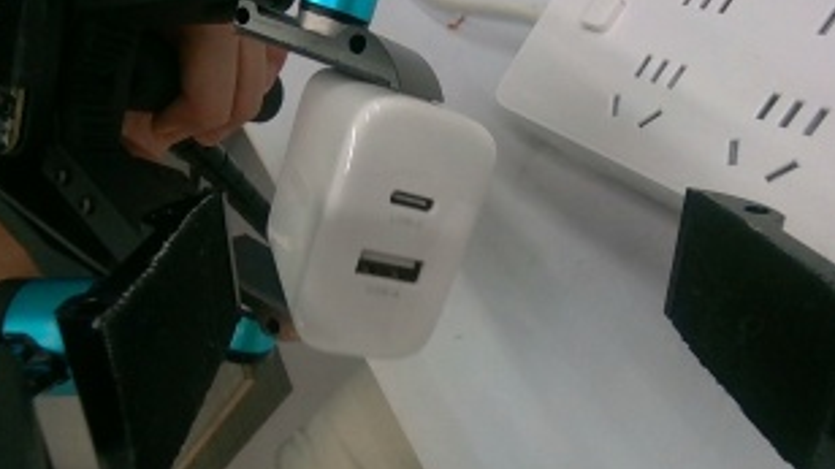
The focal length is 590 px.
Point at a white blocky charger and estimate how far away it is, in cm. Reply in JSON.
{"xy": [389, 164], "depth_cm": 10.0}
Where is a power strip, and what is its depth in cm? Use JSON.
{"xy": [755, 60], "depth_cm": 16.1}
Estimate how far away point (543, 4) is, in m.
0.268
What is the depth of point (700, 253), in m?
0.098
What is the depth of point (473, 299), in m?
0.244
